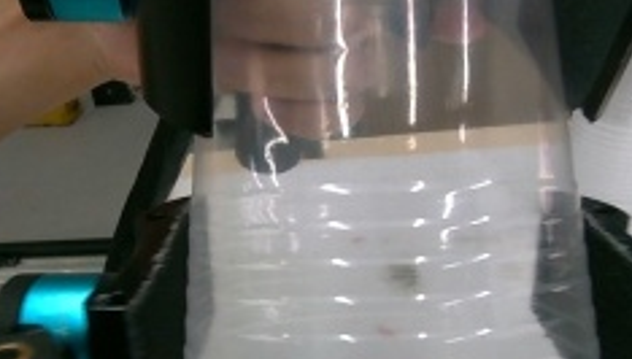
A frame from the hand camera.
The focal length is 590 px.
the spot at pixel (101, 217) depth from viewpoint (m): 1.8
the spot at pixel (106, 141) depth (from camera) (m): 2.3
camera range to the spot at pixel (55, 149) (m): 2.3
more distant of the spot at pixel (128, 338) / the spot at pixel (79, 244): spot at pixel (79, 244)
